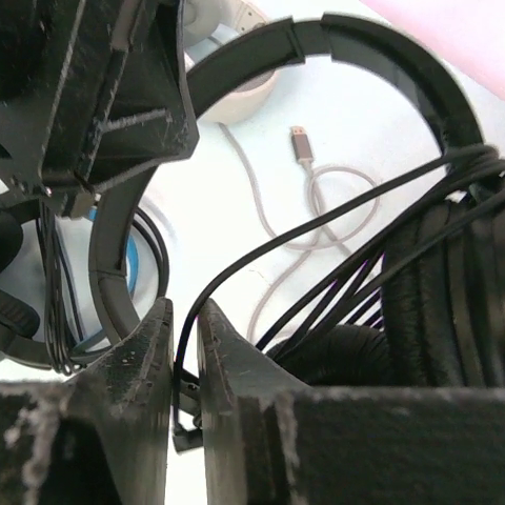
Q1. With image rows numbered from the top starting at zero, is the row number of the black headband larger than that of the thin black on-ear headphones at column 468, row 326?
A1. no

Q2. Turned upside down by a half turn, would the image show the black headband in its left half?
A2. yes

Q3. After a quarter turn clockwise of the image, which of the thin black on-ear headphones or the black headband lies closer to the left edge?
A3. the thin black on-ear headphones

